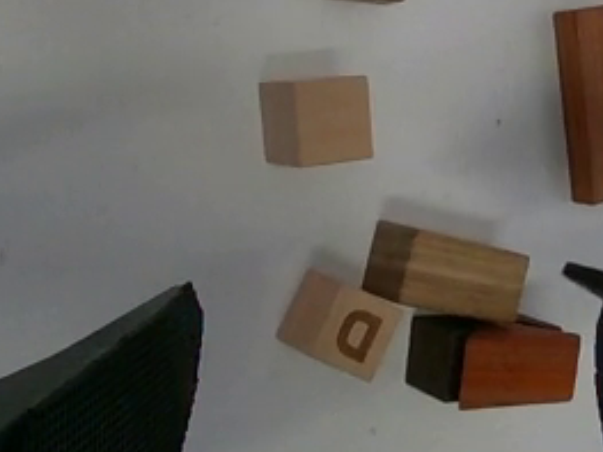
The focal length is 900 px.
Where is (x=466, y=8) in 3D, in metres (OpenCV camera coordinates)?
(0.070, -0.092, 0.371)

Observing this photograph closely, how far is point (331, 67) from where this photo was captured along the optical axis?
0.347m

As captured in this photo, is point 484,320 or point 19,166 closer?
point 19,166

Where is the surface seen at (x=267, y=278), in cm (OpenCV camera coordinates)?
(-1.2, 2.0, 34.7)

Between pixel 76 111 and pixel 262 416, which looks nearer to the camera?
pixel 76 111

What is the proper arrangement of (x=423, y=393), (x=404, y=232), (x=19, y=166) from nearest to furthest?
1. (x=19, y=166)
2. (x=404, y=232)
3. (x=423, y=393)

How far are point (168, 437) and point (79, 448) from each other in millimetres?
35

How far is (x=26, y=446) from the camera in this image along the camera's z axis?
0.309 feet

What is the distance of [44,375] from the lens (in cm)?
11.0

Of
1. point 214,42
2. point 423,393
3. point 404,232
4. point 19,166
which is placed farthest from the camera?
point 423,393

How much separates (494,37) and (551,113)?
48 millimetres

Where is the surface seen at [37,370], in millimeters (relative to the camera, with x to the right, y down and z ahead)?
(-31, 17, 113)

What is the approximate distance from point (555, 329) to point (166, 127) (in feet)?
0.590

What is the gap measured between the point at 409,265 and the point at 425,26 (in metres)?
0.100

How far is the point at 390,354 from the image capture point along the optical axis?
377mm

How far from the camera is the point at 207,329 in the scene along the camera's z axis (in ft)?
1.112

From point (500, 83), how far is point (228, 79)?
0.126m

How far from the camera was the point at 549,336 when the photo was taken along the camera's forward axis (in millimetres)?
363

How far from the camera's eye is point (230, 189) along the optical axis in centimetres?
33.5

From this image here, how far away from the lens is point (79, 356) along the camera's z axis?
0.383 ft

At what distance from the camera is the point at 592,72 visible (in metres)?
0.388

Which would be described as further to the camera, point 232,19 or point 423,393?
point 423,393

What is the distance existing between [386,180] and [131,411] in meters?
0.252
